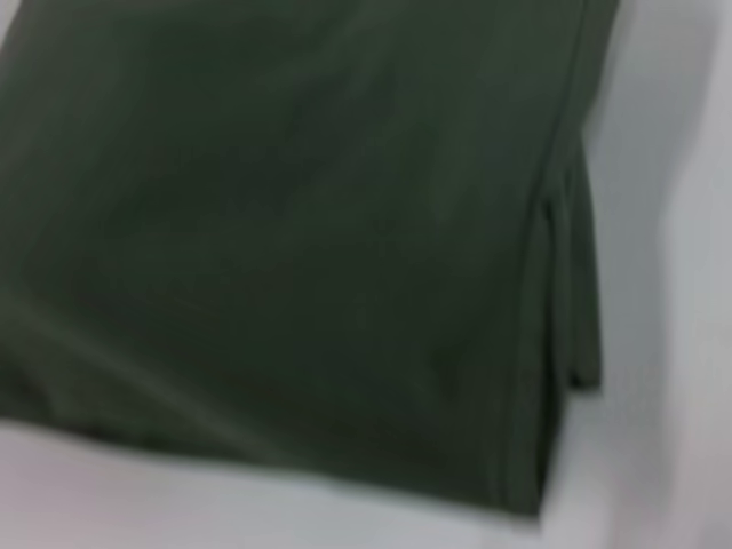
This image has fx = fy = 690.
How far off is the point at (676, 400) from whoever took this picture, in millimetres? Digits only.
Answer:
227
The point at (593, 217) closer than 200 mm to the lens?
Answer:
no
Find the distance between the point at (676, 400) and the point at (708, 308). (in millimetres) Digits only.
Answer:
33
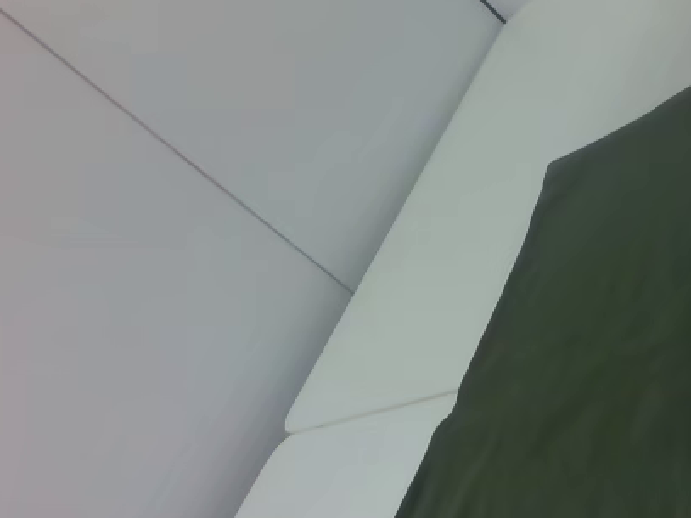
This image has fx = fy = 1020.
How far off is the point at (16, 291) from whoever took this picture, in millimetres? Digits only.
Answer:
880
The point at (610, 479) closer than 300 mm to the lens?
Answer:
no
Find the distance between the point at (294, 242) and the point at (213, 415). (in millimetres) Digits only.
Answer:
190
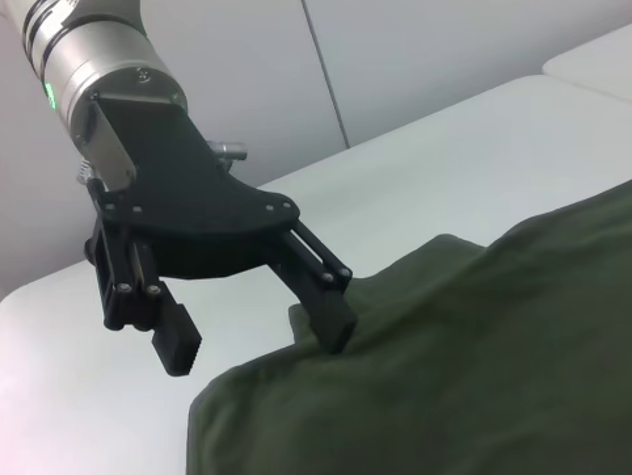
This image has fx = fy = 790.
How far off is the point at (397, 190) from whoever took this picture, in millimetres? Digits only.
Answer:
697
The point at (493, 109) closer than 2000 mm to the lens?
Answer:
yes
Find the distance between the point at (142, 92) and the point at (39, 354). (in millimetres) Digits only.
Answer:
338
